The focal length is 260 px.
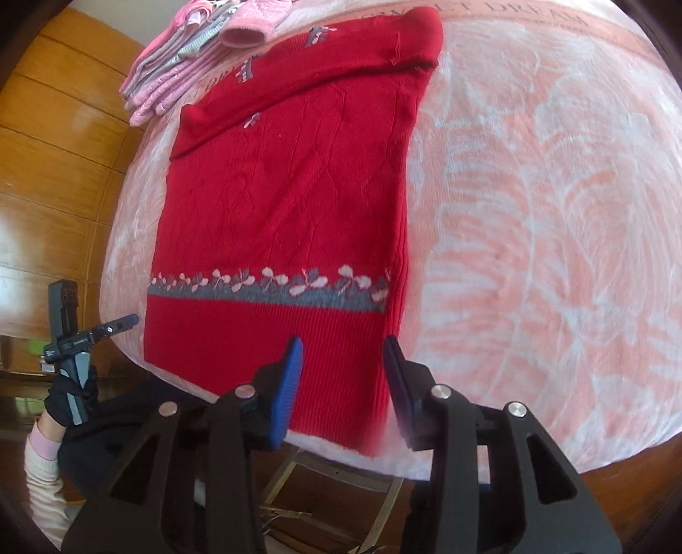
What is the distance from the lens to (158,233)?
0.35 metres

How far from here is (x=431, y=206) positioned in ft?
0.61

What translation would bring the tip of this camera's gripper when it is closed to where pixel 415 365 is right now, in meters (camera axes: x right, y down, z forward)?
(0.027, -0.003, -0.034)

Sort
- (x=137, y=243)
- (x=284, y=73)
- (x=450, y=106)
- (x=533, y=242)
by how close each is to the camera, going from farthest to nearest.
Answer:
(x=137, y=243), (x=284, y=73), (x=450, y=106), (x=533, y=242)

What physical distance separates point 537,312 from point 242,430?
0.18 metres

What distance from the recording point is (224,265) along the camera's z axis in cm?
26.7

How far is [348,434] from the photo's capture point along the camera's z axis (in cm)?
17.4

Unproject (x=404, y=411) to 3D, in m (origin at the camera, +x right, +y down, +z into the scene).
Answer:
(0.021, 0.044, 0.077)

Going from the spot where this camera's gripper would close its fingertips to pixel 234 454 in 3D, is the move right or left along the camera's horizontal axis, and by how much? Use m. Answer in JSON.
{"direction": "left", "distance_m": 0.028}

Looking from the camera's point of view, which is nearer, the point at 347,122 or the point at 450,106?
the point at 450,106

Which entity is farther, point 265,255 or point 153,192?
point 153,192

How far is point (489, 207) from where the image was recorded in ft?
0.55

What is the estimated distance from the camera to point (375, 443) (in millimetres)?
161

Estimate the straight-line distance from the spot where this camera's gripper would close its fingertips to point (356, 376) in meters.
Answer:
0.07

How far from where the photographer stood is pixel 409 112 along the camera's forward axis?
7.87 inches

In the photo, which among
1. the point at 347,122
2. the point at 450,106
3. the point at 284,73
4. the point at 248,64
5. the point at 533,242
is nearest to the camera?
the point at 533,242

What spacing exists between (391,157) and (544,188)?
131mm

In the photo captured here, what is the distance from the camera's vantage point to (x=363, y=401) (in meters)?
0.18

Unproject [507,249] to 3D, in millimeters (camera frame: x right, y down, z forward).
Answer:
(117, -21, 159)

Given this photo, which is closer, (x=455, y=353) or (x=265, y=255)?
(x=455, y=353)

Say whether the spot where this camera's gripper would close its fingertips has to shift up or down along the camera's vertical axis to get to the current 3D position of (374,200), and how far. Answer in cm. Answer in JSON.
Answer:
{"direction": "up", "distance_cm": 10.1}

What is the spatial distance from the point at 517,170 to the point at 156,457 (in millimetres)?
258

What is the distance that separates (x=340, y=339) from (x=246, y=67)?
507 mm

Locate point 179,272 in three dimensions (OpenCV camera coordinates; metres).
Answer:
(-0.222, -0.010, 0.307)

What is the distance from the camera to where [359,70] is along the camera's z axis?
22.7cm

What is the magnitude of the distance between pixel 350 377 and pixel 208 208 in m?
0.27

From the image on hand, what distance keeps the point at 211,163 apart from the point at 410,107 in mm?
275
